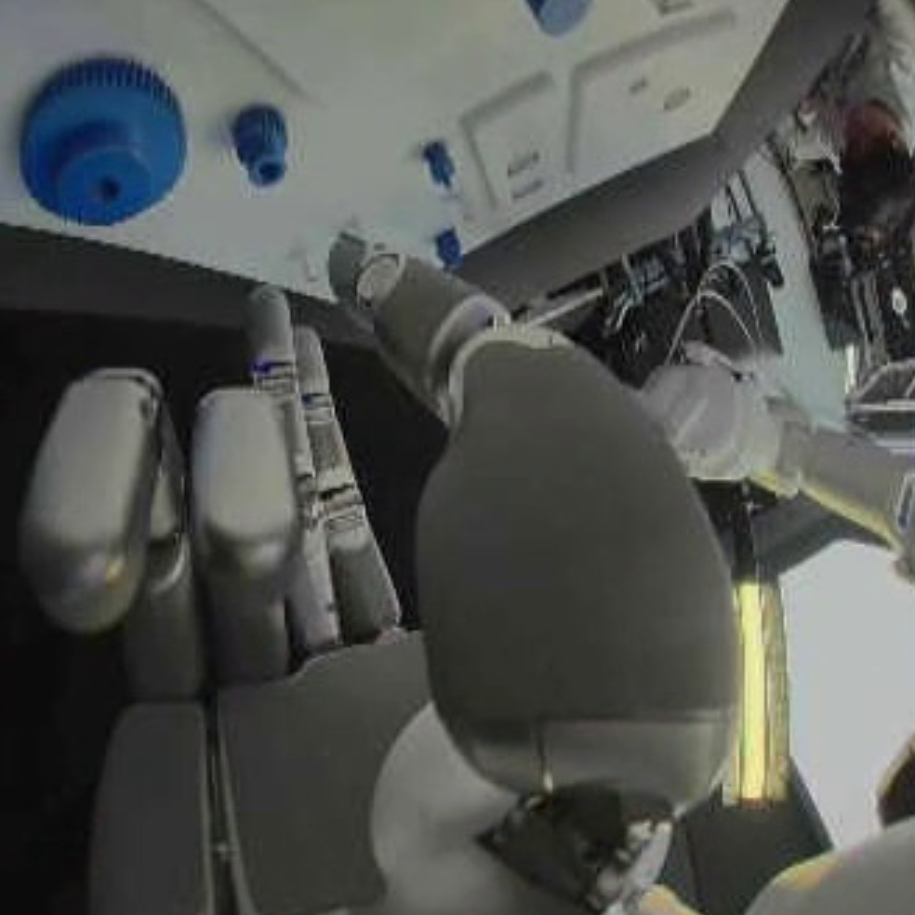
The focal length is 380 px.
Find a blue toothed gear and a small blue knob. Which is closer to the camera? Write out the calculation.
Blue toothed gear: at (104, 140), depth ≈ 8.1 cm
Small blue knob: at (258, 135), depth ≈ 11.9 cm
Comparison: 8.1 < 11.9
Closer: blue toothed gear
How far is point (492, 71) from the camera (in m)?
0.14
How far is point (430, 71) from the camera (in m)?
0.14
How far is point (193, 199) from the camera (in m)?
0.15
